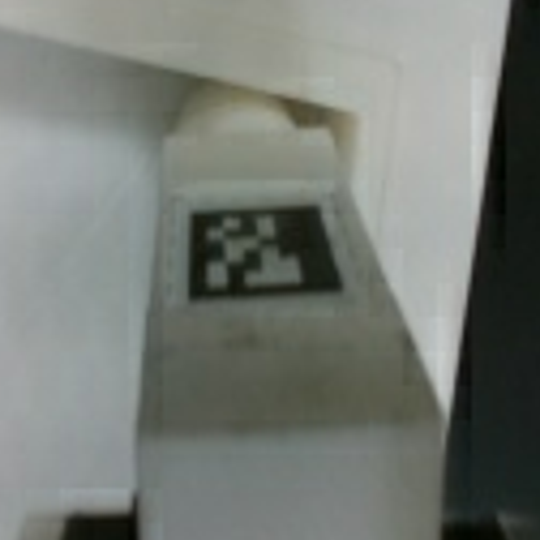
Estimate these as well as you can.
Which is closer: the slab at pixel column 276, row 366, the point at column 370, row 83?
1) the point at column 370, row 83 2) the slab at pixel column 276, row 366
2) the slab at pixel column 276, row 366
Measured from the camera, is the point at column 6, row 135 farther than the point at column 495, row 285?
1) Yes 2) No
2) No
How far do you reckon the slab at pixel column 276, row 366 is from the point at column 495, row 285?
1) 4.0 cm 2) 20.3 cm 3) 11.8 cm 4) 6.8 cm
3) 11.8 cm
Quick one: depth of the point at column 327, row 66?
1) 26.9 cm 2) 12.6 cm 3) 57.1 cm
2) 12.6 cm
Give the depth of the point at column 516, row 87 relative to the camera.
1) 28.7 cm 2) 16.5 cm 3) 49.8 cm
2) 16.5 cm
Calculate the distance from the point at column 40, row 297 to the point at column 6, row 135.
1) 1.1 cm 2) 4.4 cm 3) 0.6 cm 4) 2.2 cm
4) 2.2 cm
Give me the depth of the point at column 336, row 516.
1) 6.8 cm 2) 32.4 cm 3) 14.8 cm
1) 6.8 cm
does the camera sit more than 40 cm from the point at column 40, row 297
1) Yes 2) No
2) No
